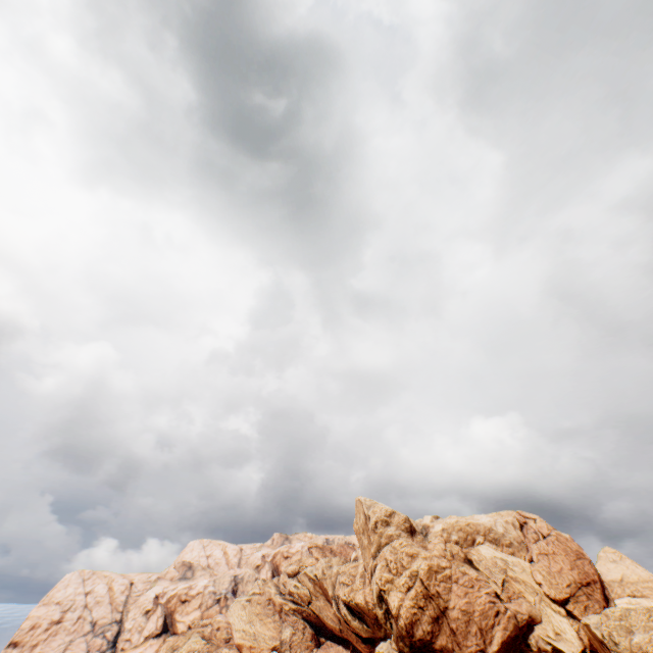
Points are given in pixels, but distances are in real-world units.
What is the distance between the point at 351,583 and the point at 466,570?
101 feet

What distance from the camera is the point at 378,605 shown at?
5838 cm

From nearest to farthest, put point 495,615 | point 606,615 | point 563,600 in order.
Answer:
point 606,615 < point 495,615 < point 563,600

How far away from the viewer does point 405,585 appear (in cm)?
5638

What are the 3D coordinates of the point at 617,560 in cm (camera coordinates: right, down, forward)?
(6429, 5168, 7206)

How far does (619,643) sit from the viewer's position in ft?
141

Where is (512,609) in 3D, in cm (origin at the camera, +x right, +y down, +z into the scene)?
(3046, 4631, 5341)

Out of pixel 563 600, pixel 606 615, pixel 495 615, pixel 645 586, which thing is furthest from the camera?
pixel 645 586

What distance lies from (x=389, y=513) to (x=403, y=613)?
1805cm

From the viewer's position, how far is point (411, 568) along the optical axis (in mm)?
58344

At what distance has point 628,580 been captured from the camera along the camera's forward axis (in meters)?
65.6

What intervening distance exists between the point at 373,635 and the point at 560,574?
40.8 m

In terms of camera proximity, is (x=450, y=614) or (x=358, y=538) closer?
(x=450, y=614)

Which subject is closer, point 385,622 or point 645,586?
point 385,622

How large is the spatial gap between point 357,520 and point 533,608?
35.2 m

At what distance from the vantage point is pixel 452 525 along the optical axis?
69.3 meters

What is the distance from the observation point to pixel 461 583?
182ft

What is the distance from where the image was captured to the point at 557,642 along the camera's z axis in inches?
2058

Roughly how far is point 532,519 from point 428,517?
22443 mm

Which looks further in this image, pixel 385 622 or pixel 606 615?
pixel 385 622

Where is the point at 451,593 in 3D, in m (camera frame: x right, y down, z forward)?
(20.62, 44.03, 53.88)

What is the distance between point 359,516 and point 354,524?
3.24 metres

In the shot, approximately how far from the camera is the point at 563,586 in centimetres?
5706
